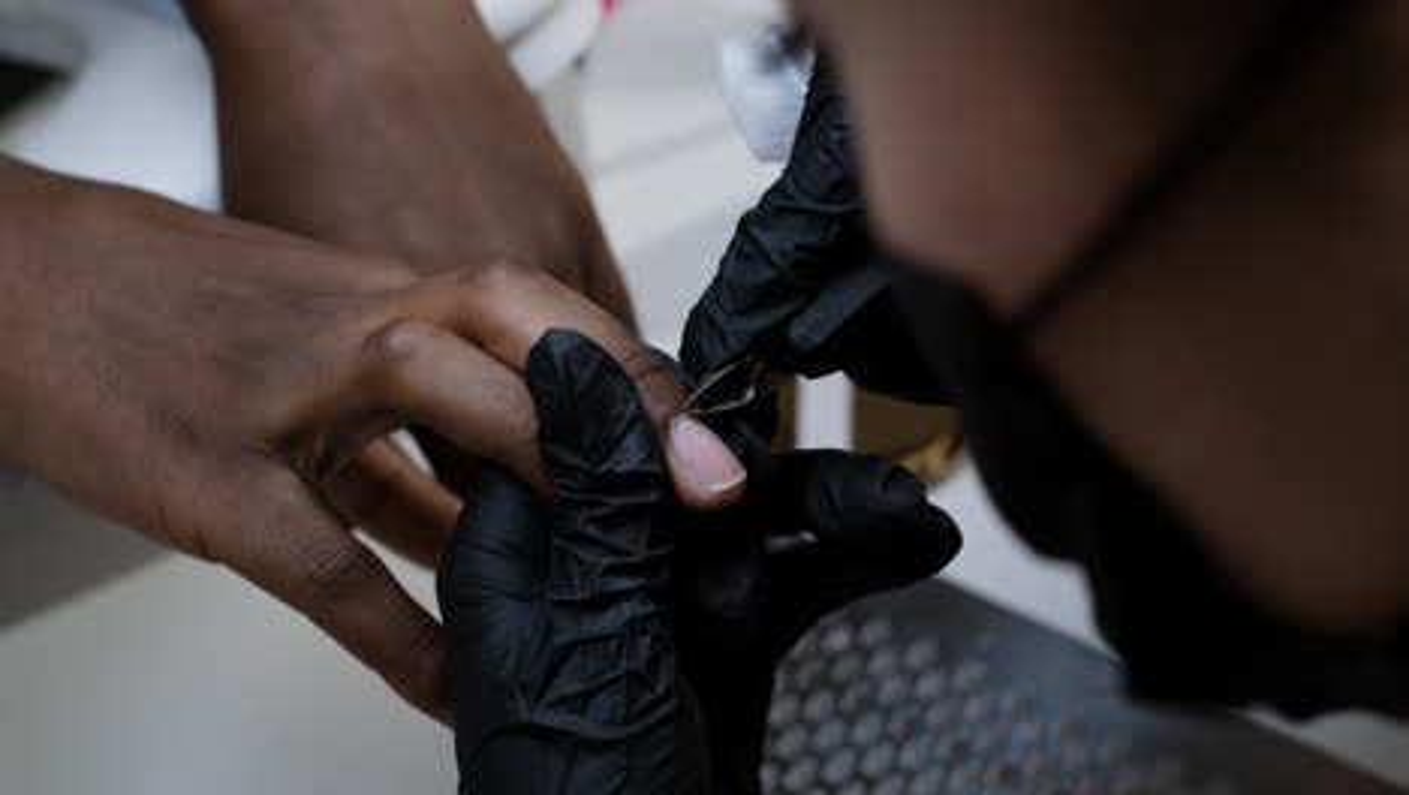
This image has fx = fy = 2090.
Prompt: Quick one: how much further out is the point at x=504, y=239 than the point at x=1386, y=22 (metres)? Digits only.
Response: 0.282

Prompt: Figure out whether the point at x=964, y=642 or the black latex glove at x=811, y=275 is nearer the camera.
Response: black latex glove at x=811, y=275

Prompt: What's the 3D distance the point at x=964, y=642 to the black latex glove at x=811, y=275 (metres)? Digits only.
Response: 0.129

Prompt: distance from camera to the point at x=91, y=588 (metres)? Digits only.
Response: 0.626

